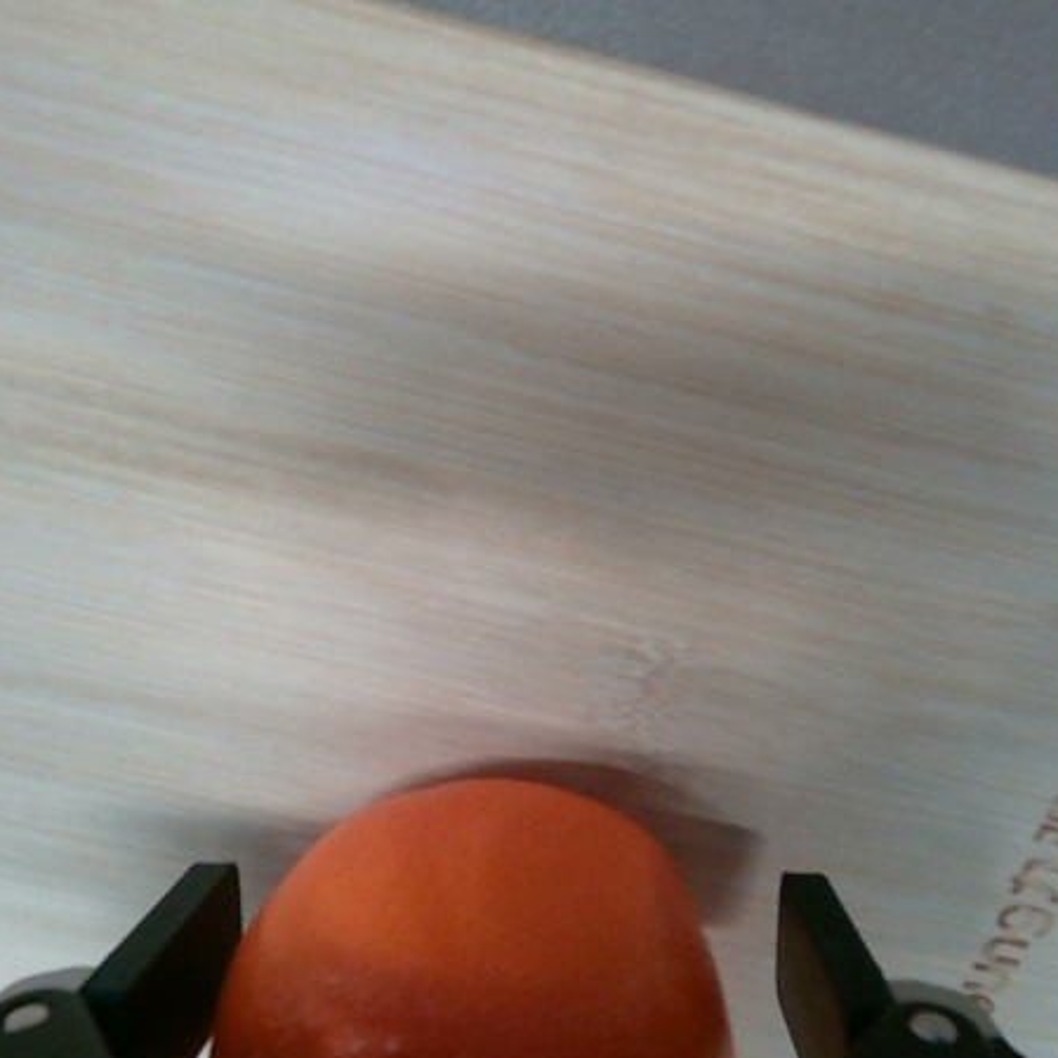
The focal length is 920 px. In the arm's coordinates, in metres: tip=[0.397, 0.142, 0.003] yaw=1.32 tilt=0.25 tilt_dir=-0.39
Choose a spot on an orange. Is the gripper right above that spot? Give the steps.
Orange: at (479, 960)
Going straight down, the gripper lands at: (510, 921)
Gap right in the picture: about 0.001 m
Gap up in the picture: about 0.029 m, ignoring height (the point only appears below the landing spot because of the viewpoint)
Picture right, in the arm's axes = (cos(yaw), sin(yaw)) = (cos(1.32), sin(1.32)) = (0.248, 0.969)
Picture up, in the arm's axes = (-sin(yaw), cos(yaw)) = (-0.969, 0.248)
Move = gap right * picture right + gap up * picture up = 0.001 * (0.248, 0.969) + 0.029 * (-0.969, 0.248) = (-0.028, 0.008) m
Target = tip + move = (0.397, 0.142) + (-0.028, 0.008) = (0.369, 0.150) m
Distance to move = sqrt((-0.028)^2 + 0.008^2) = 0.029 m
Lined up (within 0.02 m)? 0.029 >= 0.02, so no
